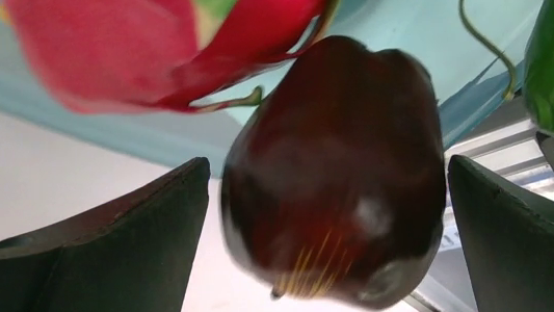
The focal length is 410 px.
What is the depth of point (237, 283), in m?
0.28
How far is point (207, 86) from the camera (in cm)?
12.4
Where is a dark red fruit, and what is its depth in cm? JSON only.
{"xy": [335, 179], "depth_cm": 9.9}
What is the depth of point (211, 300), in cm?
25.9
